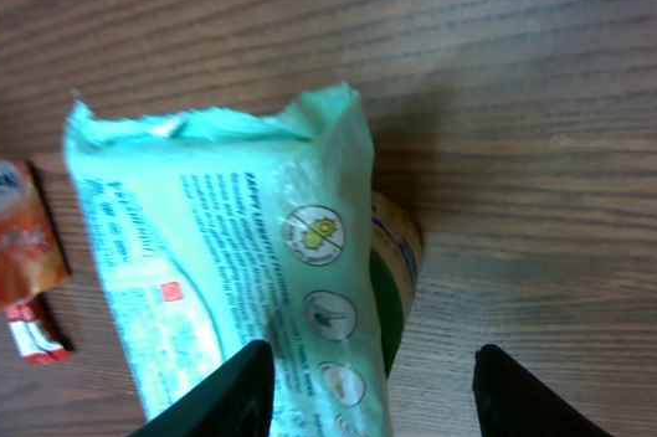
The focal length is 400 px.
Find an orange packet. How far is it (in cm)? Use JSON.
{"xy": [24, 261], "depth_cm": 22.3}
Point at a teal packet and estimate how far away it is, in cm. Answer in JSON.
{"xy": [225, 191], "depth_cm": 8.2}
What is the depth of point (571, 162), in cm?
17.0
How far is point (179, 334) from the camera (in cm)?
10.2
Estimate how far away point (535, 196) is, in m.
0.18
